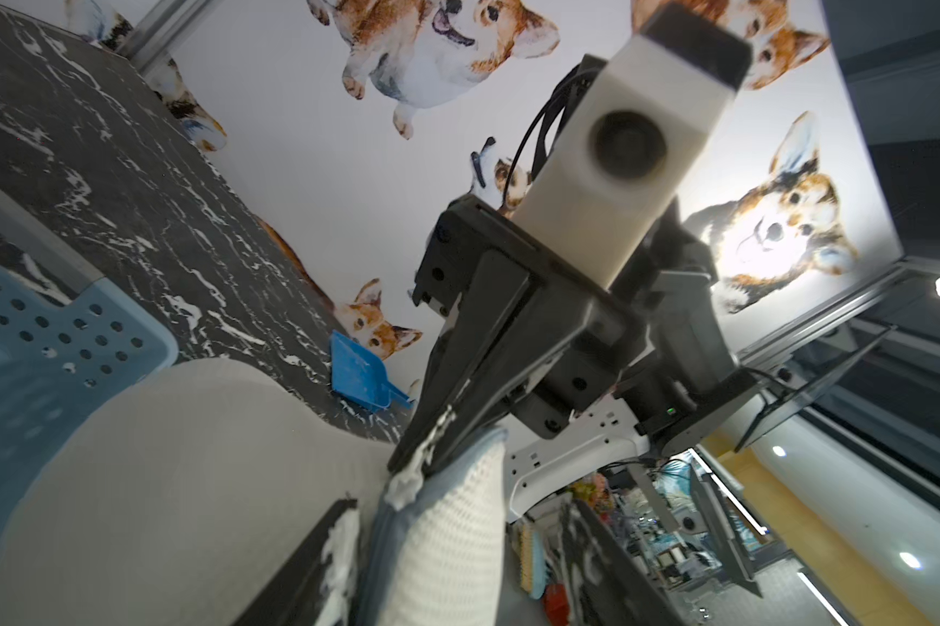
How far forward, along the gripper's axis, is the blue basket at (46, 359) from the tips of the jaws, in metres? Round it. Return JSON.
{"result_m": 0.14}

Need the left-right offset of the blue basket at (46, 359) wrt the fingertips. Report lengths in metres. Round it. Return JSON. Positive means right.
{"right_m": -0.28}

